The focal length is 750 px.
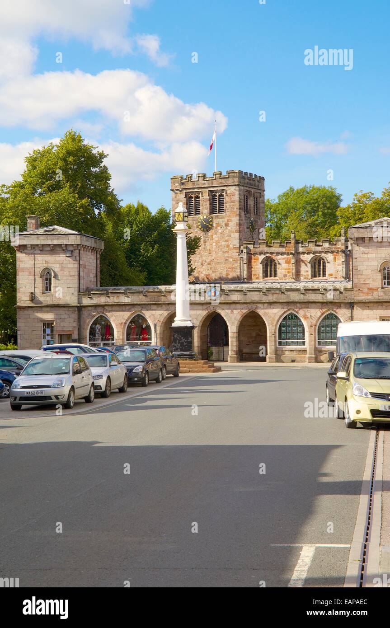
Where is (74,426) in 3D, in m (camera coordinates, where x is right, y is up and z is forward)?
(-2.56, -2.40, 15.88)

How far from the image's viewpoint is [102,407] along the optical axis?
2033 centimetres

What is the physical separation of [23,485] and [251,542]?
3.92m

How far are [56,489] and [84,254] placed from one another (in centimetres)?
4241

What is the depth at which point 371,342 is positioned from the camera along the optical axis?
22531mm

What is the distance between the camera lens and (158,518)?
7.81m

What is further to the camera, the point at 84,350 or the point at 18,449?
the point at 84,350

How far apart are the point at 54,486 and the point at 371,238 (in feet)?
134

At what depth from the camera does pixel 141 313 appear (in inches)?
1972

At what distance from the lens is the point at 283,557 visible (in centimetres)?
647

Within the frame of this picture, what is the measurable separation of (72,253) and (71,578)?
45.3 metres

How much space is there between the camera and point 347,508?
8.32 m

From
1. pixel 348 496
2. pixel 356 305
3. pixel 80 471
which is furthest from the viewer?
pixel 356 305

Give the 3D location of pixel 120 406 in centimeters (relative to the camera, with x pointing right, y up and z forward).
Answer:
(-206, -255, 2055)

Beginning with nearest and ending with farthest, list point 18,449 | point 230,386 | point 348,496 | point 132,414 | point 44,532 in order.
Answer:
point 44,532
point 348,496
point 18,449
point 132,414
point 230,386

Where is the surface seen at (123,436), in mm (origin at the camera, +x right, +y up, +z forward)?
(-1364, -2321, 14148)

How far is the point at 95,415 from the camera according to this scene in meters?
18.2

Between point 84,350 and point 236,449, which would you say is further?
point 84,350

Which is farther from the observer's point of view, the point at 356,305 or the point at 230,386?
the point at 356,305

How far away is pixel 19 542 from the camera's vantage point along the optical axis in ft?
23.1

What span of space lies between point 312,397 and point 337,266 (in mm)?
50718

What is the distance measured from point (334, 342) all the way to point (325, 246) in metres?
27.0

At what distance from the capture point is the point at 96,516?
799 centimetres
